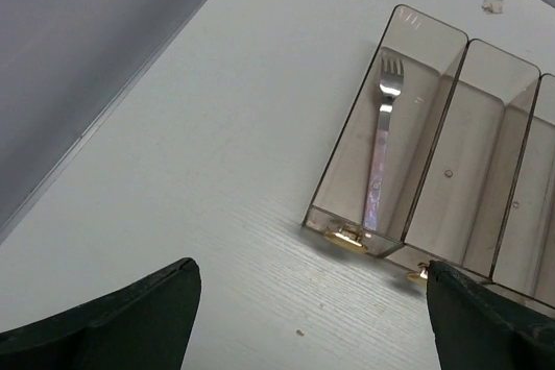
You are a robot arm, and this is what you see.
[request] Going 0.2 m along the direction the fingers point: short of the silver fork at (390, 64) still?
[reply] Yes
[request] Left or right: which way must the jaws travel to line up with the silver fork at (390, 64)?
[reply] That's right.
